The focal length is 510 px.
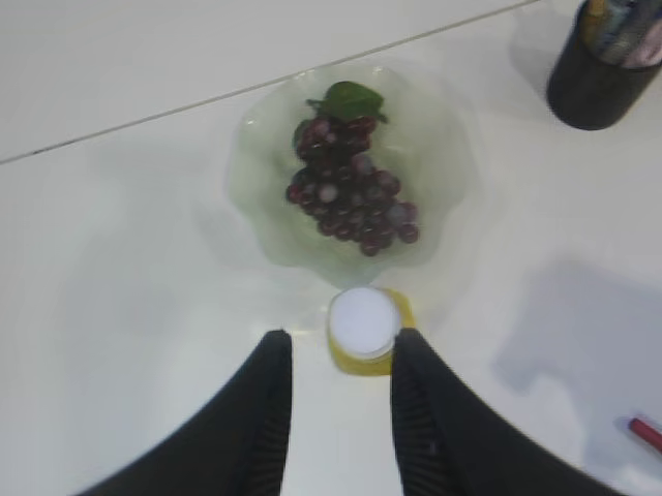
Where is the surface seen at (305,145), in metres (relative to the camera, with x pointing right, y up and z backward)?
(-0.025, 0.081, -0.481)

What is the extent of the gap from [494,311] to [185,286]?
301mm

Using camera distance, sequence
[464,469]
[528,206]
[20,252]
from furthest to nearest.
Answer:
1. [20,252]
2. [528,206]
3. [464,469]

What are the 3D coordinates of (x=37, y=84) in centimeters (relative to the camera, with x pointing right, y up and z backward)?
(-34.8, 17.4, -60.8)

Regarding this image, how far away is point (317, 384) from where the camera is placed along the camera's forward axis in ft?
1.546

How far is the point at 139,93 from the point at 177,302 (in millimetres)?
250

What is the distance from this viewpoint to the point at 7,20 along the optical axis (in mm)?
642

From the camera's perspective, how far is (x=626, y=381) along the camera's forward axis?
439 millimetres

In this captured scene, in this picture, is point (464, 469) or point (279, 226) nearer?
point (464, 469)

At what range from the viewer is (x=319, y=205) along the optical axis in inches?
17.49

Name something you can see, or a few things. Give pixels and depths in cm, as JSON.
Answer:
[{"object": "plate", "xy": [260, 155], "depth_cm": 50.3}, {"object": "black pen holder", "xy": [605, 62], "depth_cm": 41.7}, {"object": "grape", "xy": [351, 185], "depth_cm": 44.1}]

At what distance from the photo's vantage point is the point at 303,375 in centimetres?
47.5

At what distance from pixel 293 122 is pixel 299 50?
11.3 centimetres

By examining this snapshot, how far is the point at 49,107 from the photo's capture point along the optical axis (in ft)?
1.958

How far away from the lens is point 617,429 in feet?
1.409

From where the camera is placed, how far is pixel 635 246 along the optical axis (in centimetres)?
46.9

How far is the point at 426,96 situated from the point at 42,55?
0.467 metres
